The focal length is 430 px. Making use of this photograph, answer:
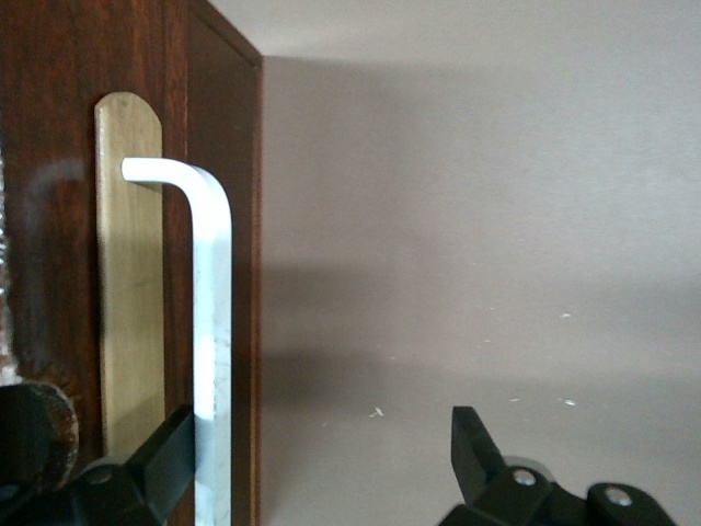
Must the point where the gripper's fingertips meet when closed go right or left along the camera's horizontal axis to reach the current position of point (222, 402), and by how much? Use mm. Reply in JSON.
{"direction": "left", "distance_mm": 32}

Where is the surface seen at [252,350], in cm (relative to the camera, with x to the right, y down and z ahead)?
(-7.0, 5.7, 29.3)

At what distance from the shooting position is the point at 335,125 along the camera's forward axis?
27.5 centimetres

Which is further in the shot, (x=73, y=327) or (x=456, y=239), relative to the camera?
(x=456, y=239)

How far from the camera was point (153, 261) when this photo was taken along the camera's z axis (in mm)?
154

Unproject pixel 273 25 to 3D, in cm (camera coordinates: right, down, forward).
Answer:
(-5.3, -15.9, 27.7)

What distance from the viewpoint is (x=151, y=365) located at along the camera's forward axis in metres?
0.153

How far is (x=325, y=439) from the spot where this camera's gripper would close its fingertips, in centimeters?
14.3

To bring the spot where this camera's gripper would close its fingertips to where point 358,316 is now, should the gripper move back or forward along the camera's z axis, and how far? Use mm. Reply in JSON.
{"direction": "forward", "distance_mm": 118}

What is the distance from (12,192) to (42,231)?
12 millimetres

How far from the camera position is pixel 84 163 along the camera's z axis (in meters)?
0.125

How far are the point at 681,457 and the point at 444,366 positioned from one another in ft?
0.479

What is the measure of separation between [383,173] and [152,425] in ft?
0.625

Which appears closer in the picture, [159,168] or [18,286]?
[18,286]

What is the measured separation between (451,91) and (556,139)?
69mm

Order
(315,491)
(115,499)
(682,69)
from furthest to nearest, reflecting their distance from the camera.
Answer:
(315,491) > (682,69) > (115,499)

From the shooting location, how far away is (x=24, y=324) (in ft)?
0.350

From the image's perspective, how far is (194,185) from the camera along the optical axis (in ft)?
0.427

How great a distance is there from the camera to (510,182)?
0.256 metres

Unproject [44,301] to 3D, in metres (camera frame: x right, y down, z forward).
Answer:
(-0.083, 0.009, 0.112)

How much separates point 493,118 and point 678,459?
0.231 metres

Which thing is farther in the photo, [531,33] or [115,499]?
[531,33]

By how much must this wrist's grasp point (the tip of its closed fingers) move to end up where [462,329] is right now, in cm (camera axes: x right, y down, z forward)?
(7.9, -2.3, 10.5)

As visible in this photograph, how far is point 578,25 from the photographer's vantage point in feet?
0.791

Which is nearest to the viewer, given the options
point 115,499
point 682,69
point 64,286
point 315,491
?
point 115,499

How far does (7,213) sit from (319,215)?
191mm

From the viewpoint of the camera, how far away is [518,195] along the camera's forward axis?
25.6cm
